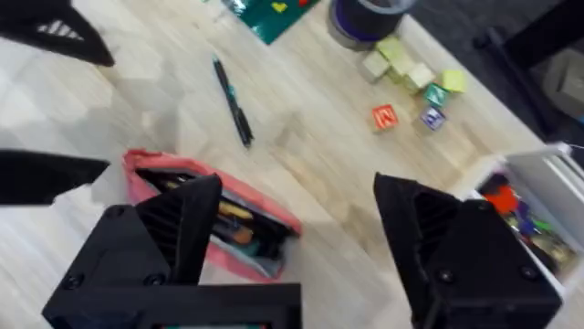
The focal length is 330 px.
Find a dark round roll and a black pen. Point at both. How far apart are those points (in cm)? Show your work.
Dark round roll: pixel (366, 18), depth ≈ 43.4 cm
Black pen: pixel (232, 100), depth ≈ 47.1 cm
Difference across the image ≈ 20.7 cm
Depth difference = 47.1 - 43.4 = 3.7 cm
Straight-line distance = √(difference across the image² + depth difference²) = √(20.7² + 3.7²) = 21.0 cm
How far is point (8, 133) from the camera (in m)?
0.44
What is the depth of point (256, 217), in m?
0.42
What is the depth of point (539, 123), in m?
1.45
